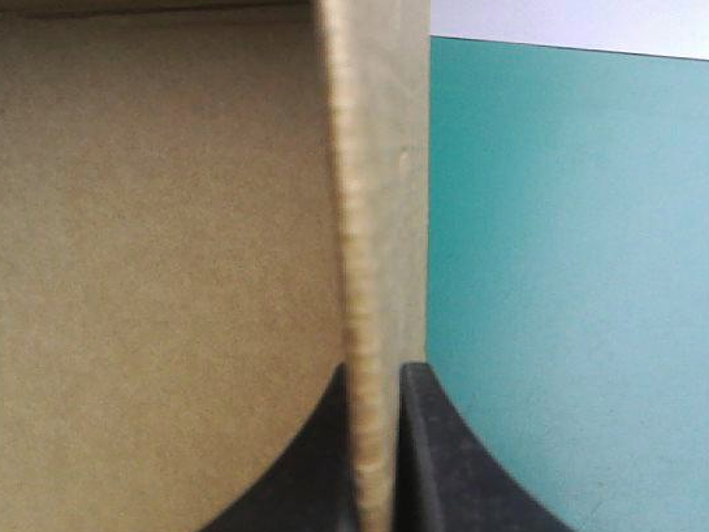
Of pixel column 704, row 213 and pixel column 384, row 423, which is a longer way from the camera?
The farther one is pixel column 704, row 213.

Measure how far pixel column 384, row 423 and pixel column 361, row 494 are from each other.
My estimate is 1.0 centimetres.

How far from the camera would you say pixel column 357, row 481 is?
About 8.1 centimetres.

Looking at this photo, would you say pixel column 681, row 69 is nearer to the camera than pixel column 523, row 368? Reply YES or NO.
NO

